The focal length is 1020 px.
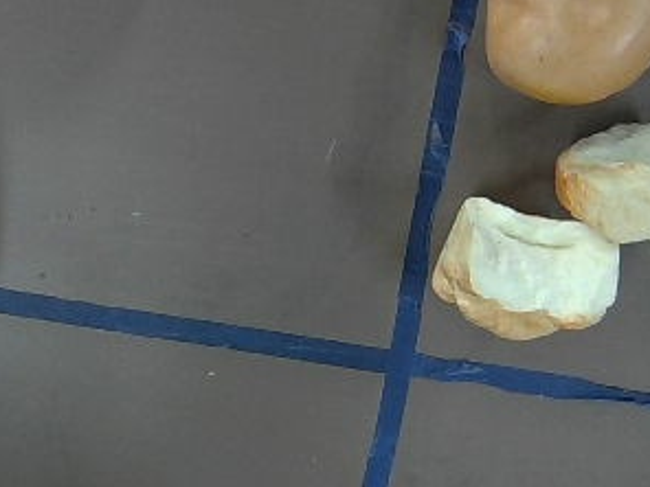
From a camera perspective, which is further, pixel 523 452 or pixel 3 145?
pixel 523 452

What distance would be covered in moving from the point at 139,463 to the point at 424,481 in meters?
0.116

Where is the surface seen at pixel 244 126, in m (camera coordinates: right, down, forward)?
(-0.031, -0.045, 0.393)

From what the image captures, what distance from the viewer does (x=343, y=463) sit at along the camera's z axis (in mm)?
420

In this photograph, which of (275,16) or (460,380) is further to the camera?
(460,380)

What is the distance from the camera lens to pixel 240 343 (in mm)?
407

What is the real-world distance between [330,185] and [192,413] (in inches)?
4.22

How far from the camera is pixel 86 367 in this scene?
1.319ft

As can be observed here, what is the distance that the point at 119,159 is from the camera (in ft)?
1.278

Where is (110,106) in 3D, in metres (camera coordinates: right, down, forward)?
(-0.082, -0.053, 0.386)

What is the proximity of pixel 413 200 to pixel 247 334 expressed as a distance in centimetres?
8.4

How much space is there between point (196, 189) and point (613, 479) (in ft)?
0.679

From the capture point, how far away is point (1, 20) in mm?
376

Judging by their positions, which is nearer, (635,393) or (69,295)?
(69,295)

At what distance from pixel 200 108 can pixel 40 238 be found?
8.1 centimetres

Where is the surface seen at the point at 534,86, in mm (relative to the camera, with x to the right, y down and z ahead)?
(72, -55, 364)

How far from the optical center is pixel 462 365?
419 mm

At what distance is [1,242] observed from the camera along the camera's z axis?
0.390 m

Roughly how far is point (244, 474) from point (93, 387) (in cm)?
7.1

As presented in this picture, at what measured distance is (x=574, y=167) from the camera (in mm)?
377

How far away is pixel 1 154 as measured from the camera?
1.261 feet
